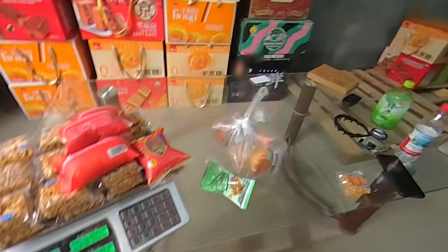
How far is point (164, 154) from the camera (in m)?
0.449
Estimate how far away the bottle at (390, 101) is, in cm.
88.5
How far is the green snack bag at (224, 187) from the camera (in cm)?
58.6
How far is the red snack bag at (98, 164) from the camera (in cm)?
42.1
